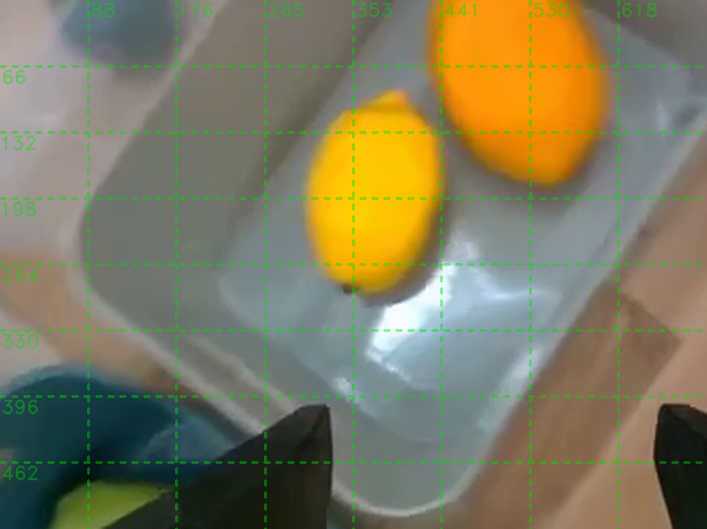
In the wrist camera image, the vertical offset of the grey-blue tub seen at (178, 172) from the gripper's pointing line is 2.7 cm up.
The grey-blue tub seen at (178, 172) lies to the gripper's left.
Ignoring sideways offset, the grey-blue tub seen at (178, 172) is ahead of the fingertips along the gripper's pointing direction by 12.8 cm.
